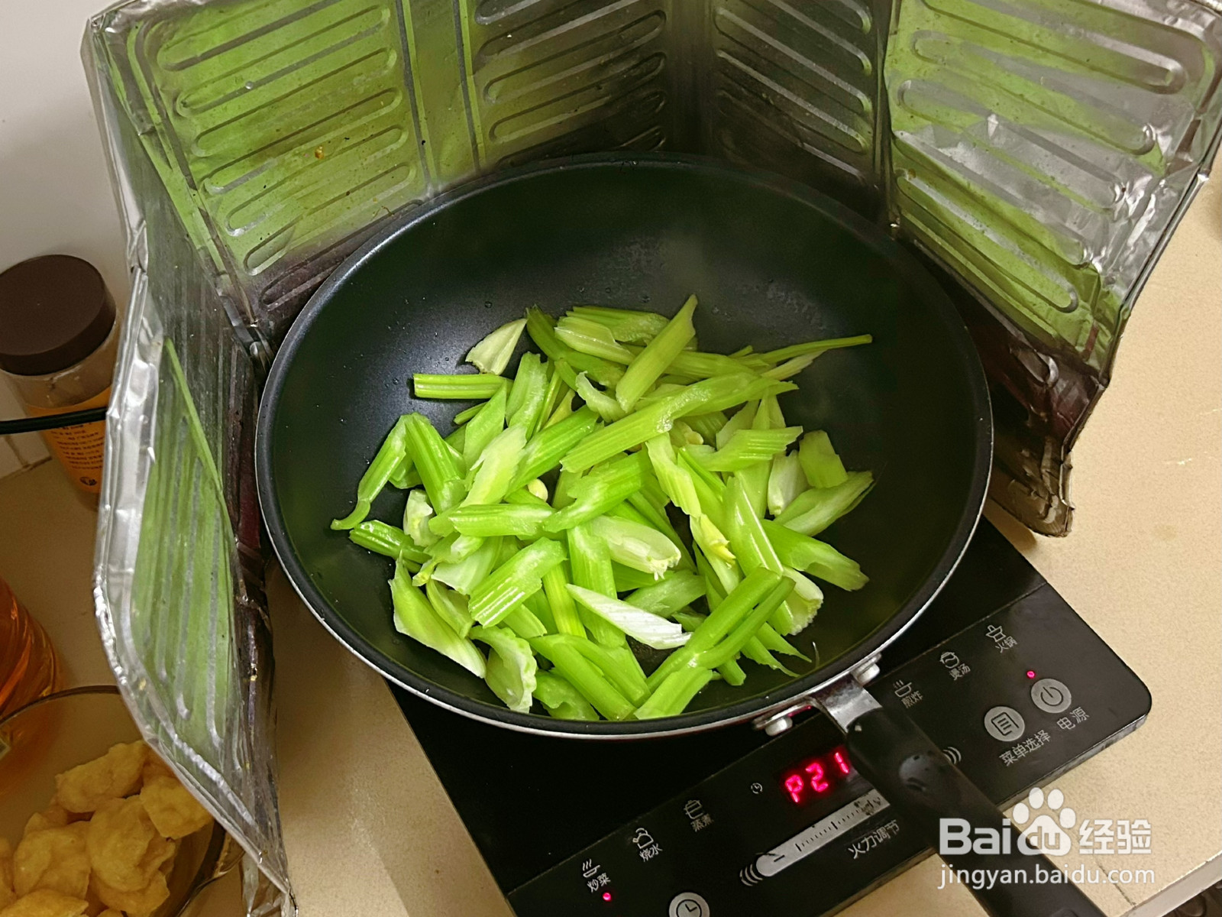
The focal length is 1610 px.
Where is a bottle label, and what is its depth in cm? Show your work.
Position in the image: (79, 444)
Endpoints: (72, 405), (88, 492)
Size in pixels = √((88 − 72)² + (492 − 405)²) = 88 px
True size ≈ 4.1 cm
Depth = focal length × true size ÷ size in pixels = 1610 × 4.1 ÷ 88 = 75.0 cm
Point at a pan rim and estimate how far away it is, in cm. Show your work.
Position in the image: (700, 715)
Endpoints: (260, 507), (987, 422)
Size in pixels = √((987 − 260)² + (507 − 422)²) = 732 px
True size ≈ 29.7 cm
Depth = focal length × true size ÷ size in pixels = 1610 × 29.7 ÷ 732 = 65.3 cm
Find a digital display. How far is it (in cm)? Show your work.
Position in the image: (816, 776)
Endpoints: (785, 792), (848, 759)
Size in pixels = √((848 − 785)² + (792 − 759)²) = 71 px
True size ≈ 2.9 cm
Depth = focal length × true size ÷ size in pixels = 1610 × 2.9 ÷ 71 = 65.8 cm
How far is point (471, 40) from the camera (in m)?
0.711
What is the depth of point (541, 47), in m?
0.738
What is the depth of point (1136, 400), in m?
0.778
